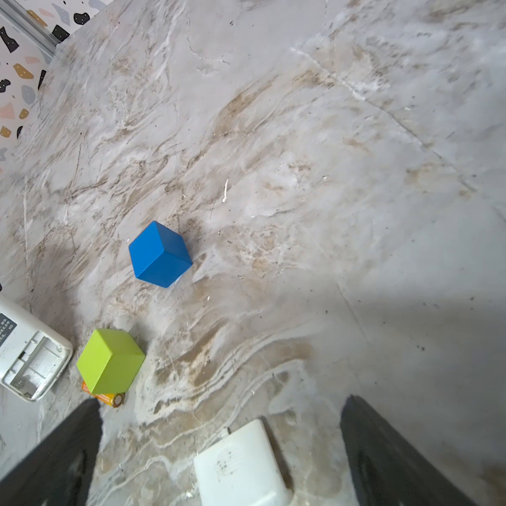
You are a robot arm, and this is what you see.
Q1. What is the forward (approach-axis) distance from the jaw tips to the remote control located at x=7, y=346 (centimetres)?
A1. 12.3 cm.

Q2. Sideways distance, fingertips to the remote control located at x=7, y=346 (centimetres)?
A2. Left by 18.1 cm.

